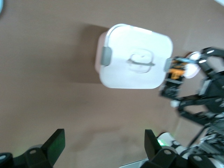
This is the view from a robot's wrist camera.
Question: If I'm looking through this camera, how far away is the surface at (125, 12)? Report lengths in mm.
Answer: about 615 mm

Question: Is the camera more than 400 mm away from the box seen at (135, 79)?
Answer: yes

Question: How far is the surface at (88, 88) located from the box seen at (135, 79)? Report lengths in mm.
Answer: about 231 mm

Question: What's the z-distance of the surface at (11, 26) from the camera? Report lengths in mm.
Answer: about 456 mm

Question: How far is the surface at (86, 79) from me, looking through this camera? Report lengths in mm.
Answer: about 634 mm

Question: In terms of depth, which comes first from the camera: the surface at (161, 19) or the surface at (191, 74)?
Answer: the surface at (161, 19)

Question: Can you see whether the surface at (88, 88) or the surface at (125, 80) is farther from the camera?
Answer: the surface at (88, 88)

